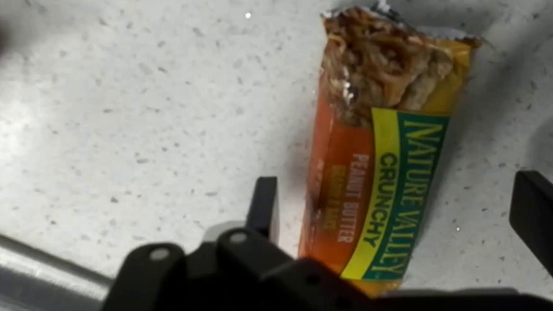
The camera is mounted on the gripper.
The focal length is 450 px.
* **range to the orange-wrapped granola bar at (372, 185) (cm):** 14.6
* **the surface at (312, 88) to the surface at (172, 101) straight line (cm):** 4.9
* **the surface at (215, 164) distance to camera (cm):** 17.2
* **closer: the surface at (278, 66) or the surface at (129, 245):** surface at (278, 66)
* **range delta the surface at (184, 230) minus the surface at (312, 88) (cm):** 3.0
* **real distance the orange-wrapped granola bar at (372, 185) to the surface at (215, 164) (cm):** 6.0
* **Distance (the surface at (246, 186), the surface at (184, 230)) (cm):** 3.3
